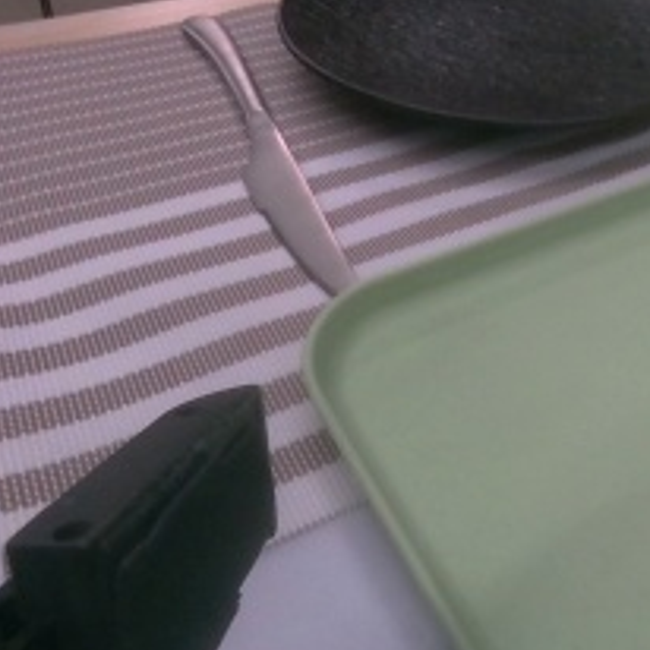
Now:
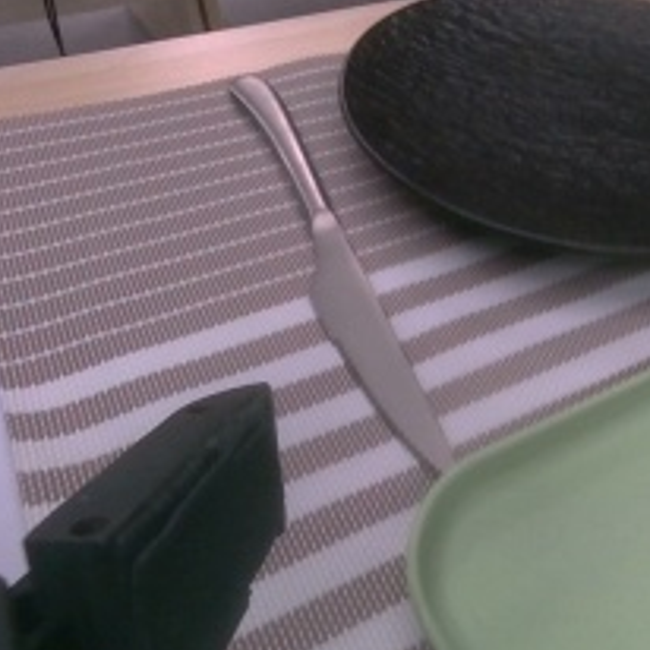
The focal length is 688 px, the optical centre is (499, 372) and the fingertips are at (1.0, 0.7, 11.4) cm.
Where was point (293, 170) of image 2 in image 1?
[234, 84]
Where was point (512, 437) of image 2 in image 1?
[413, 262]
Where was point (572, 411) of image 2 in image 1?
[475, 248]
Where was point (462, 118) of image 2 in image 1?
[394, 41]
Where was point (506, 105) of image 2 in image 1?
[437, 30]
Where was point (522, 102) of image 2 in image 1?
[452, 27]
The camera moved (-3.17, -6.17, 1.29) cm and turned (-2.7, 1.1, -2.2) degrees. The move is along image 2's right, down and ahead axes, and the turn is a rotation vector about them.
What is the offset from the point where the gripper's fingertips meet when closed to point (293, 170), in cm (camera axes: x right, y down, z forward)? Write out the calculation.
Same point in image 1: (234, 84)
Lens distortion: small
Without the rotation = (234, 84) rotated by (2.7, -1.1, 2.2) degrees = (225, 32)
Shift in y = 32 − 170 = -138 px
Pixels from centre = 32 − 372 = -340 px
Depth = (focal length × move down − pixels from centre × move ahead) ÷ shift = (688 × (-6.17) − (-340) × 1.29) ÷ (-138) = (-4244.96 − (-438.6)) ÷ (-138) = -3806.36 ÷ (-138) = 27.6 cm
Right of the camera = (x − centre x) × depth ÷ focal length = (293 − 499) × 27.6 ÷ 688 = -8.3 cm
Down from the camera = (y − centre y) × depth ÷ focal length = (170 − 372) × 27.6 ÷ 688 = -8.1 cm
Offset = (right, down, depth) − fingertips = (-8.3, -8.1, 27.6) − (1.0, 0.7, 11.4) = (-9.3, -8.8, 16.2) cm
Would closing now pinch that exact spot? no
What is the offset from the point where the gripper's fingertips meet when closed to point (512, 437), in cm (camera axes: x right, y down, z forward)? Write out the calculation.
Same point in image 1: (413, 262)
Lens distortion: small
Without the rotation = (413, 262) rotated by (2.7, -1.1, 2.2) degrees = (404, 225)
Shift in y = 225 − 437 = -212 px
Pixels from centre = 225 − 372 = -147 px
Depth = (focal length × move down − pixels from centre × move ahead) ÷ shift = (688 × (-6.17) − (-147) × 1.29) ÷ (-212) = (-4244.96 − (-189.63)) ÷ (-212) = -4055.33 ÷ (-212) = 19.1 cm
Right of the camera = (x − centre x) × depth ÷ focal length = (512 − 499) × 19.1 ÷ 688 = 0.4 cm
Down from the camera = (y − centre y) × depth ÷ focal length = (437 − 372) × 19.1 ÷ 688 = 1.8 cm
Offset = (right, down, depth) − fingertips = (0.4, 1.8, 19.1) − (1.0, 0.7, 11.4) = (-0.6, 1.1, 7.7) cm
Would closing now pinch that exact spot? no
